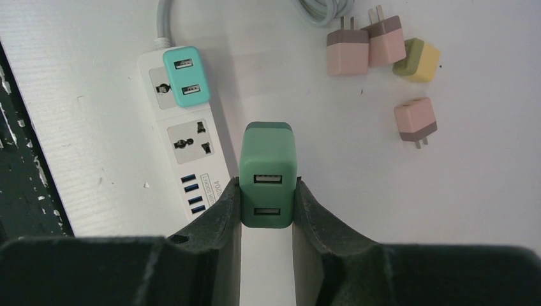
Taking error as where the robot ended minus where it should be, in image x increasing rightward: if it should be at the teal plug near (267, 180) but ended at the teal USB charger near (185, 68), is the error positive or negative? Negative.
A tray lid slides in from the camera's right side. Which is hidden last: the teal plug or the teal USB charger? The teal USB charger.
If the camera were focused on the teal plug, would switching to the white power strip mean focusing farther away? Yes.
Under the rule 'ignore the teal USB charger unless it is the nearer of it and the teal plug to the lens', is the teal USB charger ignored? Yes.
If pixels are streamed from the bottom row upward, does the teal plug arrive before the teal USB charger? Yes.
Panning which way, right or left, would be sensible if you want the white power strip centred in the shot? Left.
